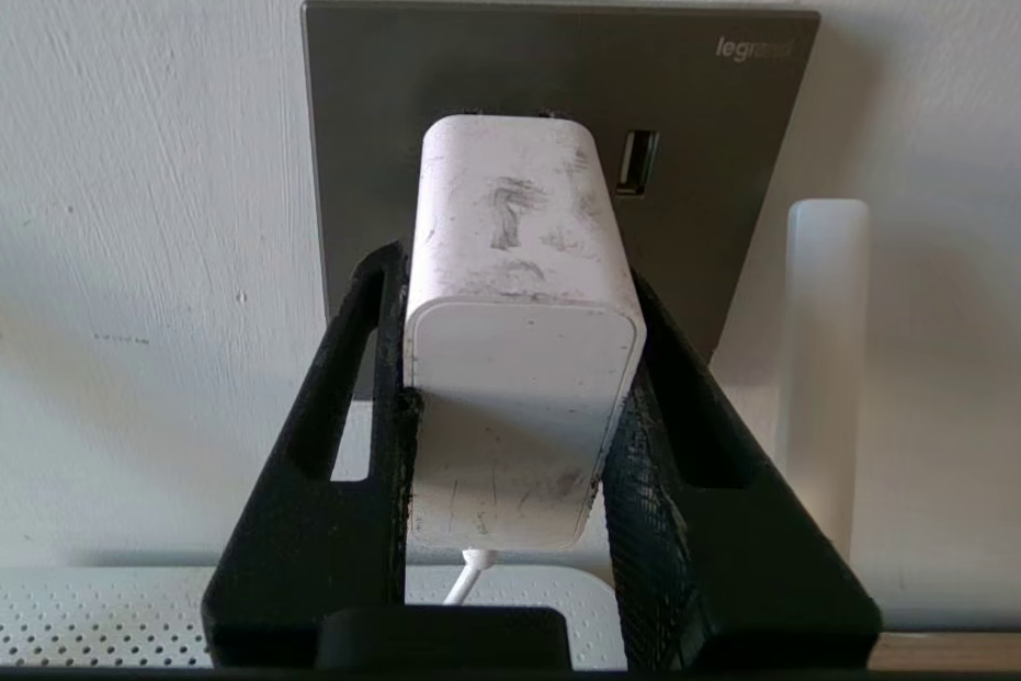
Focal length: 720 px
Prompt: which is deeper the white adapter seen at (523, 321) or the dark grey wall socket
Response: As for the white adapter seen at (523, 321) and the dark grey wall socket, the farther away is the dark grey wall socket.

Prompt: Could a parallel gripper set to 2 inches close around the white adapter seen at (523, 321)? Return a boolean.
Response: True

Prompt: The white adapter seen at (523, 321) length?
Response: The longest measurement of the white adapter seen at (523, 321) is around 2.9 inches.

